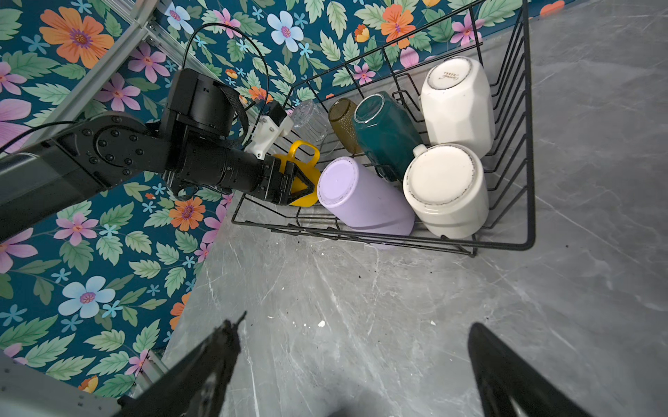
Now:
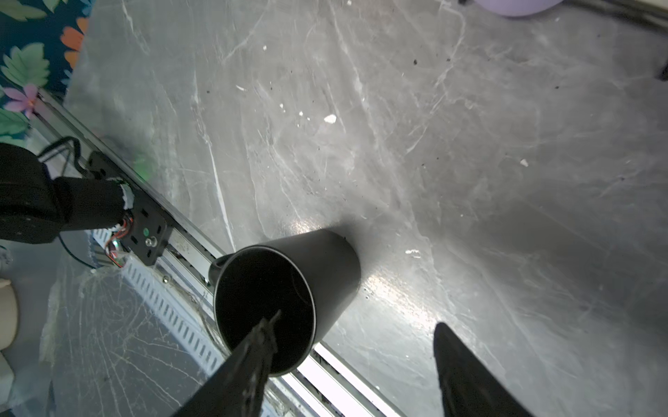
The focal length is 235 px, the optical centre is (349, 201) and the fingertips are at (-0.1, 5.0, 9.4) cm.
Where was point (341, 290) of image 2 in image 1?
out of view
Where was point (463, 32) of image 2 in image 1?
[378, 255]
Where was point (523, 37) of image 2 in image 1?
[405, 250]
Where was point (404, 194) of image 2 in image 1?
[373, 368]
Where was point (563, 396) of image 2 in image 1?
out of view
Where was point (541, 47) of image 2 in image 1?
[415, 253]
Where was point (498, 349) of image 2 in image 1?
out of view
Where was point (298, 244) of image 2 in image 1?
out of view
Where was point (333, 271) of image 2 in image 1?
out of view
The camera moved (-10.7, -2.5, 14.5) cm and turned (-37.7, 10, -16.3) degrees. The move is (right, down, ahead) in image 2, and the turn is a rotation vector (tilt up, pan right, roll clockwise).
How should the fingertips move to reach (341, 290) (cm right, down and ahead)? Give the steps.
In image 1: out of view, so can't triangulate
Estimated depth ≈ 18.0 cm
Right of the camera ≈ -0.6 cm
Down from the camera ≈ 6.4 cm
From the fingertips = (right, down, depth) - fingertips = (-0.6, 6.4, 18.0) - (-0.1, 5.0, 9.4) = (-0.5, 1.4, 8.6) cm
Between the fingers? no
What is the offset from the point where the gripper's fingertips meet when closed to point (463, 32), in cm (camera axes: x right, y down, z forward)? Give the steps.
In image 1: (378, 255)
Lens distortion: small
Corrected for the turn = (378, 255) rotated by (37.7, -10, 16.3) degrees = (343, 95)
Shift in x = 343 - 463 = -120 px
Pixels from centre = 343 - 349 = -6 px
Depth = (focal length · move right - pixels from centre · move ahead) / shift = (235 · (-10.7) - (-6) · 14.5) / (-120) = (-2514.5 - (-87)) / (-120) = -2427.5 / (-120) = 20.2 cm
Right of the camera ≈ 9.7 cm
Down from the camera ≈ -13.6 cm
From the fingertips = (right, down, depth) - fingertips = (9.7, -13.6, 20.2) - (-0.1, 5.0, 9.4) = (9.8, -18.6, 10.8) cm
Between the fingers? no
